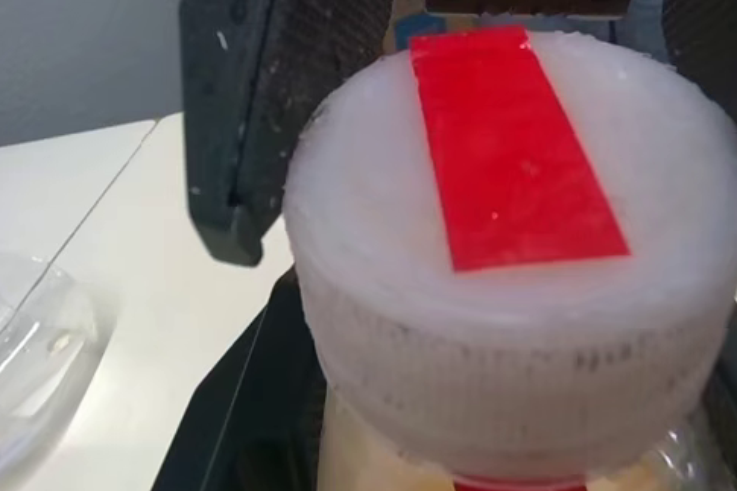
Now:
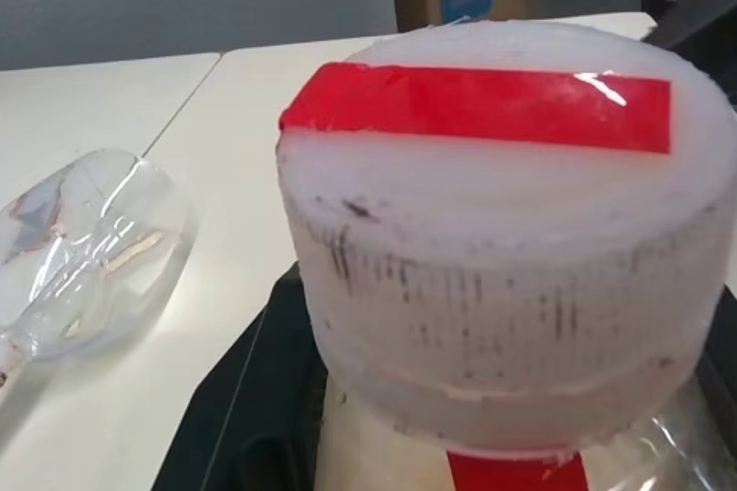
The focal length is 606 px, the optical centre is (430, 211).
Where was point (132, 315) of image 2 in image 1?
[31, 432]
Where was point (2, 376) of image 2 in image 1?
out of view
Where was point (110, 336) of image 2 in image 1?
[5, 462]
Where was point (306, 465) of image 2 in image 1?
on the gripper
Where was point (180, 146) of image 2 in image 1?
[94, 234]
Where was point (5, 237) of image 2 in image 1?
out of view
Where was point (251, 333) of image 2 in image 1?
on the gripper
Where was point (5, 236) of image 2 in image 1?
out of view
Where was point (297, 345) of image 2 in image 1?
on the gripper
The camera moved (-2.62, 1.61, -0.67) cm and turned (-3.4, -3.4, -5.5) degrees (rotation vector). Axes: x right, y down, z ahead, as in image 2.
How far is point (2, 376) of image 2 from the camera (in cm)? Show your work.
In image 1: out of view, so can't triangulate
Estimated depth ≈ 25.3 cm
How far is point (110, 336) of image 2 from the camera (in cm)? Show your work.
In image 1: (5, 462)
Lens distortion: small
With the camera's turn undone = (5, 462) rotated by (3.4, 3.4, 5.5) degrees = (45, 375)
Parallax in x = 45 − 110 = -65 px
Pixels from centre = 45 − 430 = -385 px
Depth = (focal length × move right − pixels from centre × move ahead) / parallax = (606 × (-2.62) − (-385) × (-0.67)) / (-65) = (-1587.72 − 257.95) / (-65) = -1845.67 / (-65) = 28.4 cm
